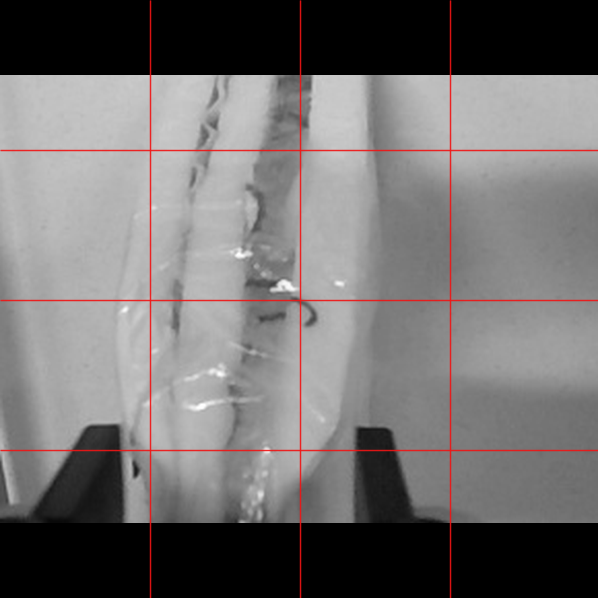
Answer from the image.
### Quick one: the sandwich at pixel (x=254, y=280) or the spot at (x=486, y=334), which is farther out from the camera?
the spot at (x=486, y=334)

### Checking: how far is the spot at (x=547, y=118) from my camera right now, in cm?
19.5 cm

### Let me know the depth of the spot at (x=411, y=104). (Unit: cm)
20.1 cm

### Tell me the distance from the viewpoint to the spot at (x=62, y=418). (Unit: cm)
24.9 cm

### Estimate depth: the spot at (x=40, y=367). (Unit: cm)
24.6 cm

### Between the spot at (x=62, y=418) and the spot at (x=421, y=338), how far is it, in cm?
11.3 cm

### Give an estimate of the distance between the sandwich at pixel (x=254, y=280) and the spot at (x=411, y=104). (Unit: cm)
7.8 cm

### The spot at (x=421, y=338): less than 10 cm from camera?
no

